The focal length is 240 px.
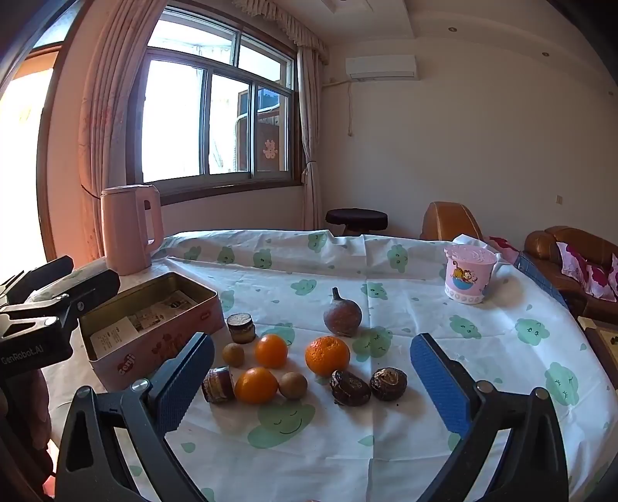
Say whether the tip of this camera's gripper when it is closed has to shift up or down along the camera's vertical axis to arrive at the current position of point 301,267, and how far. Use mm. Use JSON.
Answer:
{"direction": "up", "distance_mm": 35}

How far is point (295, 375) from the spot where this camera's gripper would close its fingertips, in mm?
100

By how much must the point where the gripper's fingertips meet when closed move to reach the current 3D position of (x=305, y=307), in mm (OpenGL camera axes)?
(-10, -26, -231)

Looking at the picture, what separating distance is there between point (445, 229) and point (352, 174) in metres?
1.55

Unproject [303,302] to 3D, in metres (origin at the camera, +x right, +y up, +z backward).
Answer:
(-0.013, -0.058, -0.372)

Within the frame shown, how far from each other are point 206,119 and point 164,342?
65.97 inches

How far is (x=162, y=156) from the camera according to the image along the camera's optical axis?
3.800ft

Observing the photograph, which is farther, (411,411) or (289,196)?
(289,196)

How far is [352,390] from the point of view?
0.18 m

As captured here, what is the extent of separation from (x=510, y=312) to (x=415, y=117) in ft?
8.00

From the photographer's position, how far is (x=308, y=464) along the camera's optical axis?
0.442ft

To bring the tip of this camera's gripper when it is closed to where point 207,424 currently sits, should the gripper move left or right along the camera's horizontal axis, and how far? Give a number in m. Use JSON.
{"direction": "left", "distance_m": 0.094}

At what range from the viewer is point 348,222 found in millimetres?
2118

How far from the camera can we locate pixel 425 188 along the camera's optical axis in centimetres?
215.6

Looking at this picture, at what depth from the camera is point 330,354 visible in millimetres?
220

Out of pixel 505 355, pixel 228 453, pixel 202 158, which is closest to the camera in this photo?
pixel 228 453

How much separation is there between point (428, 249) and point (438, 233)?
0.88 m

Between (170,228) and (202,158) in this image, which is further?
(202,158)

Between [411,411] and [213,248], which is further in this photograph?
[213,248]

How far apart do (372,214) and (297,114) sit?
1.34 metres

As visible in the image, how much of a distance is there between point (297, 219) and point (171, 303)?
7.309 ft

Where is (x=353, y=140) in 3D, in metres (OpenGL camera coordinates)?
(0.461, 1.391, -2.335)

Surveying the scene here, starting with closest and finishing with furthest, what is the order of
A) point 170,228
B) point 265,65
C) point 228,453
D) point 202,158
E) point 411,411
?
point 228,453 → point 411,411 → point 170,228 → point 202,158 → point 265,65

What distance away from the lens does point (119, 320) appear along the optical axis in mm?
285

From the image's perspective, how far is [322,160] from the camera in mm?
2552

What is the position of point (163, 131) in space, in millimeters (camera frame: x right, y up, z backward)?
(-934, 848, -1103)

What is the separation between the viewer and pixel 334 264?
0.48m
